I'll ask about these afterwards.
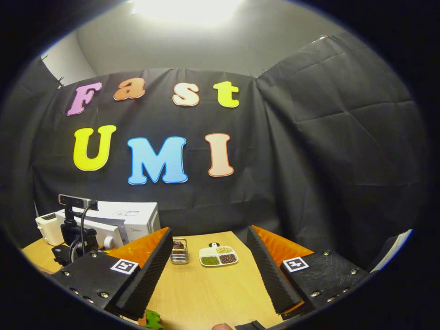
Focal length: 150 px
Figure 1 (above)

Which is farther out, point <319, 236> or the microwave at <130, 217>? point <319, 236>
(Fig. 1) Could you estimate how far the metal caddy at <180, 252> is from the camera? roughly 449 mm
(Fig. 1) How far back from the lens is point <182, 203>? roughly 789 mm
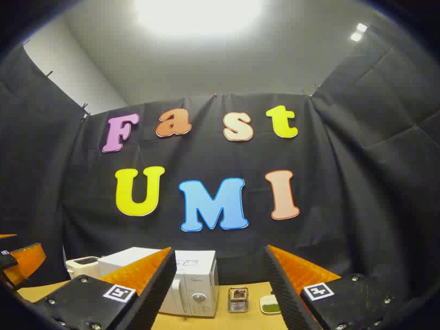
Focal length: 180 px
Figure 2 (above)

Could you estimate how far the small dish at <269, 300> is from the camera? roughly 449 mm
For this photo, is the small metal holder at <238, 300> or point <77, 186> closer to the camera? the small metal holder at <238, 300>
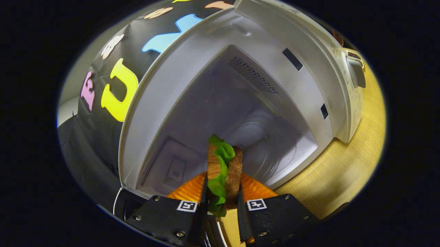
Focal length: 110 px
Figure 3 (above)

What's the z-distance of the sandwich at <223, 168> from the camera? roughly 97 mm
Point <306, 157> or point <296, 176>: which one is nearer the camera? point <306, 157>
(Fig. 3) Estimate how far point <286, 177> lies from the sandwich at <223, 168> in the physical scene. roughly 118 mm
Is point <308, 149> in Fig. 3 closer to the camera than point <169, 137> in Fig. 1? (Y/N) Y
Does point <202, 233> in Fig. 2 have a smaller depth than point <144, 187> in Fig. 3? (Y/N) N
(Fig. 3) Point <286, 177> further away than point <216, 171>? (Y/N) Y
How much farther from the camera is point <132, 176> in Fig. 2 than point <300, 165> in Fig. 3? 799 mm
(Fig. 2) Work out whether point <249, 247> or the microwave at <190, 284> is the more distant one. point <249, 247>
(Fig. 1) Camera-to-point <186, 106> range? roughly 879 mm
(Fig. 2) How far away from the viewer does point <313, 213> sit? roughly 801 mm
